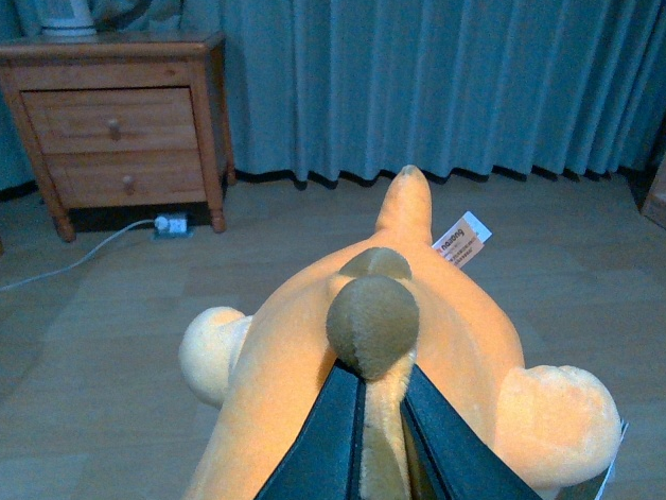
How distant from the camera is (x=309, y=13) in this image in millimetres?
1230

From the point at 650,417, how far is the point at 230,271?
91.5cm

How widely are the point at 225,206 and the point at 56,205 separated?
46.8cm

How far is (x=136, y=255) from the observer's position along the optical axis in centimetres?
113.9

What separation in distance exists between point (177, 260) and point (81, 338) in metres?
0.31

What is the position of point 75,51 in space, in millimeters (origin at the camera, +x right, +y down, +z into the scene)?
(-607, -469, 987)

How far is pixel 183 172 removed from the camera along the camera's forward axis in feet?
3.91

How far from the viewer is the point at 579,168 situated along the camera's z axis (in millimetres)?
1506

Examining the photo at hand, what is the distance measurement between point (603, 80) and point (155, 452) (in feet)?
5.23

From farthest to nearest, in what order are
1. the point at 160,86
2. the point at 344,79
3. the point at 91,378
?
the point at 344,79 > the point at 160,86 > the point at 91,378

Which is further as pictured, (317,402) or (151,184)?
(151,184)

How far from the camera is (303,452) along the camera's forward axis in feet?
0.22

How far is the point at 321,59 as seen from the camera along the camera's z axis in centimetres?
131.0

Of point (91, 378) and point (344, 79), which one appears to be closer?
point (91, 378)

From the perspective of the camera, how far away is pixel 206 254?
1144 mm

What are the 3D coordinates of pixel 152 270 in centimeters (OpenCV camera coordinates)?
(-46.7, 5.2, 108.3)

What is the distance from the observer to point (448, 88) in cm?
137.6
